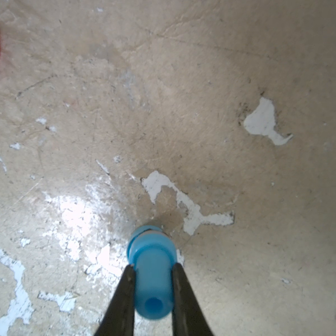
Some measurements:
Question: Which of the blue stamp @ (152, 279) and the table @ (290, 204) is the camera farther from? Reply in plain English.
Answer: The table is further away.

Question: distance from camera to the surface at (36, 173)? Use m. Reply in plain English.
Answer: 0.103 metres.

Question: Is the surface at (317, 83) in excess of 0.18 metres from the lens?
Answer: Nope.

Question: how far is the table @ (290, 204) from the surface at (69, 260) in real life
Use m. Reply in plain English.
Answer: It comes to 0.144 metres.

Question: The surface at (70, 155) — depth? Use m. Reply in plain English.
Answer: 0.104 metres.

